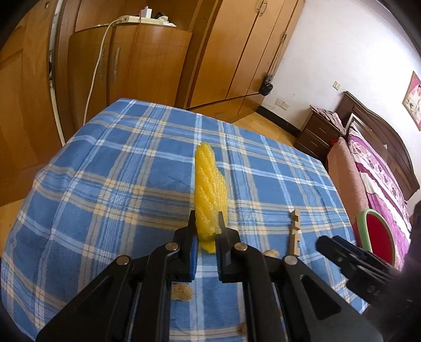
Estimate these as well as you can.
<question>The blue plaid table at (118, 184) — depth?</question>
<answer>Looks like 6.7 in.</answer>
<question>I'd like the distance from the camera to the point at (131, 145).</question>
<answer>The point at (131, 145) sits about 8.6 in away.</answer>
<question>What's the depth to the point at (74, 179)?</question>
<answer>I'd say 5.8 in.</answer>
